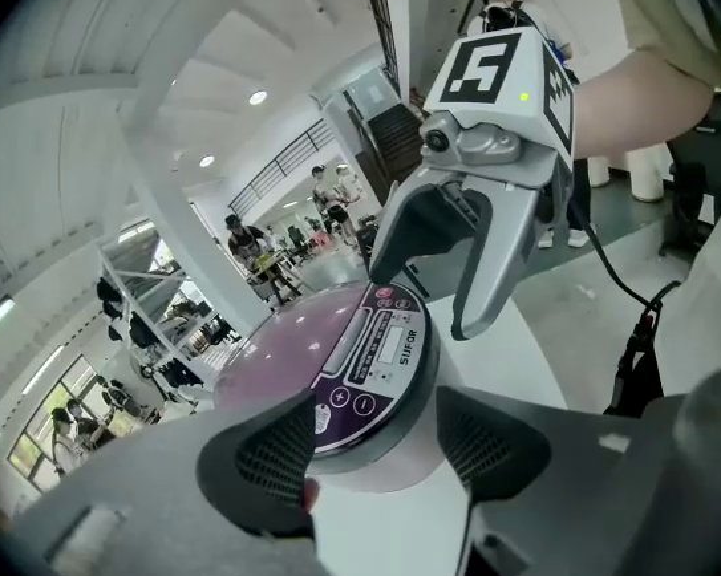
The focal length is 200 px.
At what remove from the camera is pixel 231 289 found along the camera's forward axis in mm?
1354

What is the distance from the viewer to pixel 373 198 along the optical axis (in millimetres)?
2551

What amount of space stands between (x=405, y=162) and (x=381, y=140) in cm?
121.9

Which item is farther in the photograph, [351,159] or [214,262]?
[351,159]

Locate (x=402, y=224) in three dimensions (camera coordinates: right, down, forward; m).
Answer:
(0.036, -0.055, 0.167)

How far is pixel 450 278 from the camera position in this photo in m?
1.383

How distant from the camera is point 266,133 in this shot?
16.164ft

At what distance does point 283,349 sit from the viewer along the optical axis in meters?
0.201

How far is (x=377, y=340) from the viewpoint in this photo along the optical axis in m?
0.172

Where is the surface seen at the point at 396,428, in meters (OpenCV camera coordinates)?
(0.024, 0.098, 0.121)

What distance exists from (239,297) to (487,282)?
5.341 ft

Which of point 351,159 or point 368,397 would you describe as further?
point 351,159

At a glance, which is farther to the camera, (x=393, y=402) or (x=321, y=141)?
(x=321, y=141)

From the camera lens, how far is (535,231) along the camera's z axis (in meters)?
0.087

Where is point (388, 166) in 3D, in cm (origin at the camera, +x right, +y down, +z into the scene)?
(55.1, -251.1, 373.4)

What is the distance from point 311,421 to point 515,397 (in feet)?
0.984

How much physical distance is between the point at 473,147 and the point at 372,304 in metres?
0.169

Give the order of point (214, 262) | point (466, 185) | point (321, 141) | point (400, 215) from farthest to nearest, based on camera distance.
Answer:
1. point (321, 141)
2. point (214, 262)
3. point (400, 215)
4. point (466, 185)

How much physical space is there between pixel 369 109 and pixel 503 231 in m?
6.850

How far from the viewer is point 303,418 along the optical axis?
0.076 meters

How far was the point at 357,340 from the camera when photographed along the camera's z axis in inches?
7.02

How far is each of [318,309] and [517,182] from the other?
0.237m

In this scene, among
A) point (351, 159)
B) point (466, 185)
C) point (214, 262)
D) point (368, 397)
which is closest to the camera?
point (466, 185)
